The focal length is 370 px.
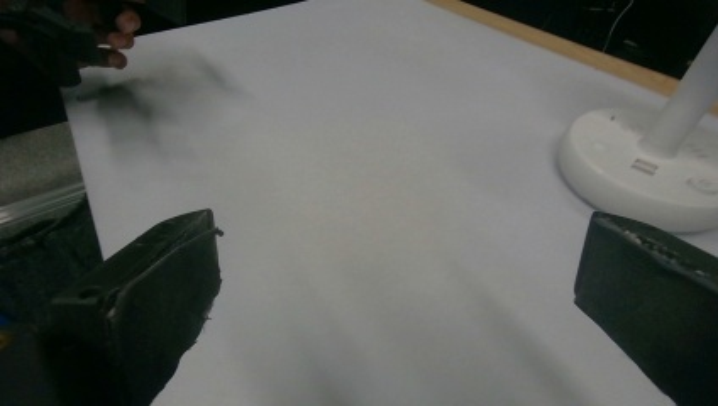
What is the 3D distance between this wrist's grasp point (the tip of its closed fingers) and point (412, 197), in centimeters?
16.3

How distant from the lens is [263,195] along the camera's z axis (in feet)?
0.898

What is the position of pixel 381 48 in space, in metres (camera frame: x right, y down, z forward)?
(0.029, -0.190, 0.452)

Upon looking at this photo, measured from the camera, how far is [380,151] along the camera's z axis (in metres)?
0.309

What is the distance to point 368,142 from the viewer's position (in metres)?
0.318

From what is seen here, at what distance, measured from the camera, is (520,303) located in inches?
8.30

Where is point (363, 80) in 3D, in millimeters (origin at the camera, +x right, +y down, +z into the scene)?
(5, -132, 396)

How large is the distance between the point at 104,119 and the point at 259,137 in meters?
0.156

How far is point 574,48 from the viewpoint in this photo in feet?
1.504

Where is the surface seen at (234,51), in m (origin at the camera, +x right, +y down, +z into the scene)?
(-0.150, -0.184, 0.445)

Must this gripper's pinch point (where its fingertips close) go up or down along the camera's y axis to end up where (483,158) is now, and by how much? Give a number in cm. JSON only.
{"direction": "up", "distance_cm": 4.3}

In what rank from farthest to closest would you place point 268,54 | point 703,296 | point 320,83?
point 268,54, point 320,83, point 703,296

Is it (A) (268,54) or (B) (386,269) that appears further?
(A) (268,54)

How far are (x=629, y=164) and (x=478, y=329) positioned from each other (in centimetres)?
16.1

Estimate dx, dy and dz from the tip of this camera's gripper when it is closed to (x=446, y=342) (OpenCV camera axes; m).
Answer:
(0.038, 0.068, 0.083)

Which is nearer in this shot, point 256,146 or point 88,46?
point 88,46

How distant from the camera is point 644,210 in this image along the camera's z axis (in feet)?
0.772

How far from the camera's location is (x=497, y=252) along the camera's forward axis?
236 mm

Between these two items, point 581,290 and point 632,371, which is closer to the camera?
point 581,290

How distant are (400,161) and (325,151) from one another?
0.206ft

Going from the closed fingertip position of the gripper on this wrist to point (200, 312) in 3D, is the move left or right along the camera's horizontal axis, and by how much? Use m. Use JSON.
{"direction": "left", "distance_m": 0.042}

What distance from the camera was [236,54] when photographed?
0.440m

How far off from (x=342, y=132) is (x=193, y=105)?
0.508 feet

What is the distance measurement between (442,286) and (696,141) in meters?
0.227

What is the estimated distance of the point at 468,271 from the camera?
0.226 meters

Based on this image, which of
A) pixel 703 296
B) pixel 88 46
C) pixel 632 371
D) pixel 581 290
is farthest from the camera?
pixel 88 46

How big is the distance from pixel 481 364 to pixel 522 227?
0.341 ft
